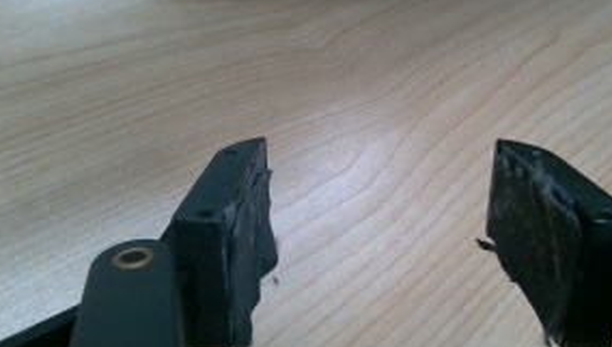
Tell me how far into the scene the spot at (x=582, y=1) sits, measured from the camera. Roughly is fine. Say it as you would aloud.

Two hundred seventy-nine millimetres

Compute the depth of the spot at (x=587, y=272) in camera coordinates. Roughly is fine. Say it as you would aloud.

Sixty-nine millimetres

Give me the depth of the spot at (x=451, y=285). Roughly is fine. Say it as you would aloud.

One hundred sixty-four millimetres

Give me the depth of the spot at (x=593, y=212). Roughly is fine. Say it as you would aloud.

Sixty-eight millimetres

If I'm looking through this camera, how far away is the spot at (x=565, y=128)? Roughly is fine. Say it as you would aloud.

Two hundred nineteen millimetres

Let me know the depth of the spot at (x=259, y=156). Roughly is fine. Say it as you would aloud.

Ninety-nine millimetres

